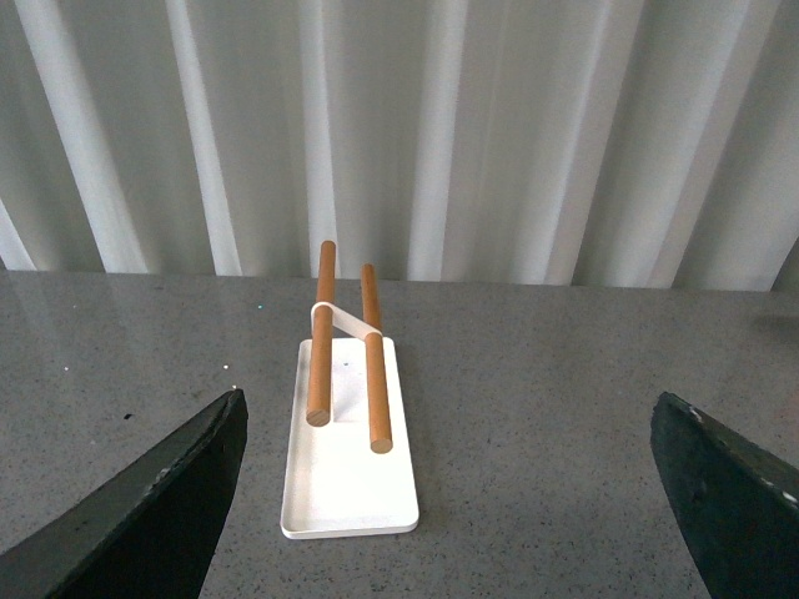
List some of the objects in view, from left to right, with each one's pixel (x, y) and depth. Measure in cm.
- brown wooden rod: [320, 384], 31.9 cm
- white tray: [336, 486], 42.2 cm
- white strap: [343, 321], 40.6 cm
- brown wooden rod: [378, 413], 32.9 cm

